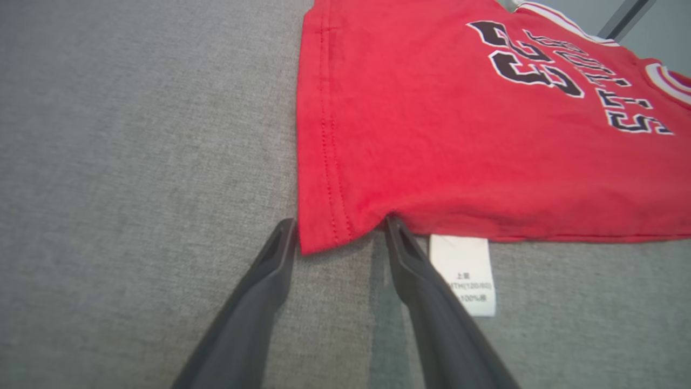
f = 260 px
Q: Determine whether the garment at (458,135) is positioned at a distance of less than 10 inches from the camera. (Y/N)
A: Y
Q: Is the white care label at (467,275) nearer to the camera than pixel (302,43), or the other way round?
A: the white care label at (467,275)
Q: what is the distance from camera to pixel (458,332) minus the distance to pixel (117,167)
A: -1.8 inches
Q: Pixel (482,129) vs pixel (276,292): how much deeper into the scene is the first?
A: 2.7 inches
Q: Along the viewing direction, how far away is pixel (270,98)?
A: 5.4 inches
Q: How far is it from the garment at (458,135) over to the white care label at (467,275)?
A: 3.0 inches
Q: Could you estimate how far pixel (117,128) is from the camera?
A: 4.5 inches
